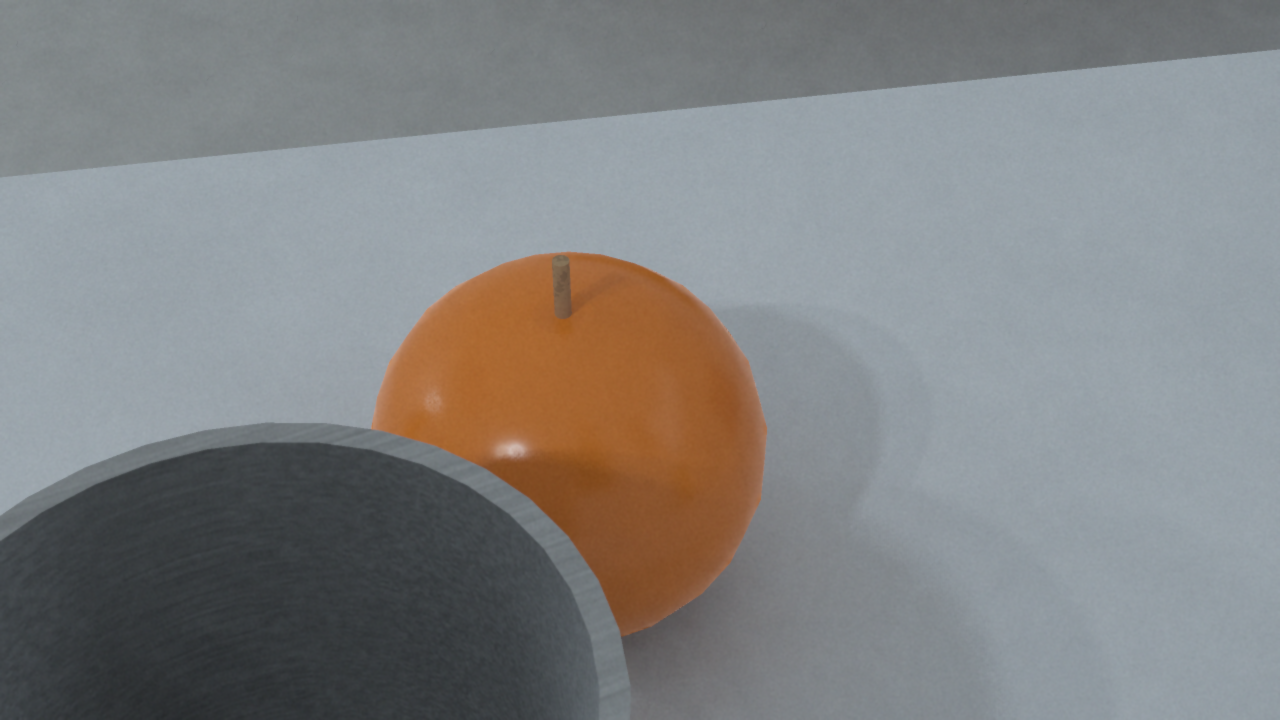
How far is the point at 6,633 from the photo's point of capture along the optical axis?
0.562ft

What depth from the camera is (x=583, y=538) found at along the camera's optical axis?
8.81 inches

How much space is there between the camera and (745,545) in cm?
27.4

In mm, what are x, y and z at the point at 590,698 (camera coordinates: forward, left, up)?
(159, 5, -34)

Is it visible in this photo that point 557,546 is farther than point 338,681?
No

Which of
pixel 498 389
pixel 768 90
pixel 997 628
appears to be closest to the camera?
pixel 498 389

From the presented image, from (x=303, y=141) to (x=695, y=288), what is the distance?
3.674 ft

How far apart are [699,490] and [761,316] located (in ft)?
0.30

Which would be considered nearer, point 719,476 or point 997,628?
point 719,476

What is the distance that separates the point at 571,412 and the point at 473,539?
0.160 ft

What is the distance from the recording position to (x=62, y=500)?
0.561ft

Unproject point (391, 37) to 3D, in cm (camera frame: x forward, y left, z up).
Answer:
(150.0, 23.4, 30.4)

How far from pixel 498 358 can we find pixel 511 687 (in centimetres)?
5.8

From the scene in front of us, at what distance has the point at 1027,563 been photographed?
0.891ft

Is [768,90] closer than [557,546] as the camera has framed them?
No

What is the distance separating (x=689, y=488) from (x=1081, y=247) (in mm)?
139

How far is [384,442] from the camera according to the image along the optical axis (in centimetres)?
17.7

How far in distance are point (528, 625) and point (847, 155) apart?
0.20 metres

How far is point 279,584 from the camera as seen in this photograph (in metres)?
0.19

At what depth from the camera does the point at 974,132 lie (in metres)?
0.36

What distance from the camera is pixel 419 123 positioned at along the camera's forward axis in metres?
1.40

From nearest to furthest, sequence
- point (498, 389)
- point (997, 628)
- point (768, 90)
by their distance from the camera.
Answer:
point (498, 389)
point (997, 628)
point (768, 90)

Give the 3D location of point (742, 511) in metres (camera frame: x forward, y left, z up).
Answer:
(0.239, -0.015, -0.023)
